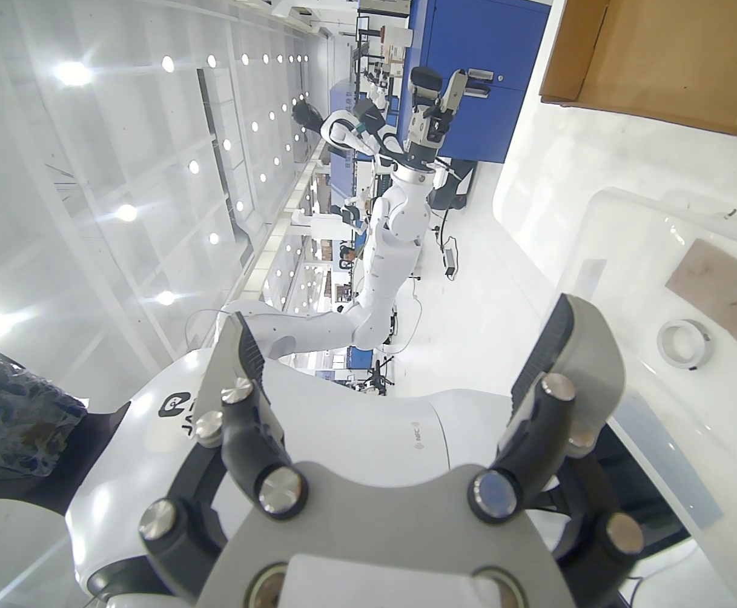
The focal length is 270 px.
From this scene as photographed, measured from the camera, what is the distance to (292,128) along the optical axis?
552.6 cm

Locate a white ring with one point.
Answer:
(684, 342)

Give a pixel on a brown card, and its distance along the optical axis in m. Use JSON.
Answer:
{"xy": [719, 284], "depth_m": 0.219}

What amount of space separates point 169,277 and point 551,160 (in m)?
4.40

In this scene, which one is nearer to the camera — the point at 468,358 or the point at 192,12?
the point at 468,358

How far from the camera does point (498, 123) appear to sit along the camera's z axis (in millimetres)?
1082

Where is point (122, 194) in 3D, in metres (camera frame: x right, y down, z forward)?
(-2.578, -1.179, 3.116)

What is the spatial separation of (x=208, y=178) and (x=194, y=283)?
62.61 inches

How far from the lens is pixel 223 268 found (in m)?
4.69

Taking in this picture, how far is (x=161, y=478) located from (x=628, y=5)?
79.5cm

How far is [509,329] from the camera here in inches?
66.42

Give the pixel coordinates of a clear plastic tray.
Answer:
[629, 201]

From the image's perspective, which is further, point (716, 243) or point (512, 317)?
point (512, 317)

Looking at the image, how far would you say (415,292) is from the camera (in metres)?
3.74

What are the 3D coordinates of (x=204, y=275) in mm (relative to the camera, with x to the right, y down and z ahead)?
(-2418, -441, 4341)

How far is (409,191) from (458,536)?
49.9 cm

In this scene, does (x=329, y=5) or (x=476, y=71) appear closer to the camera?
(x=476, y=71)

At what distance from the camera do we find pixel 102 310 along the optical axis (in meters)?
3.05

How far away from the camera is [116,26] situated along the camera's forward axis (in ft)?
9.17

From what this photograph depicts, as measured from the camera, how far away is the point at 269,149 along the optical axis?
5398 millimetres
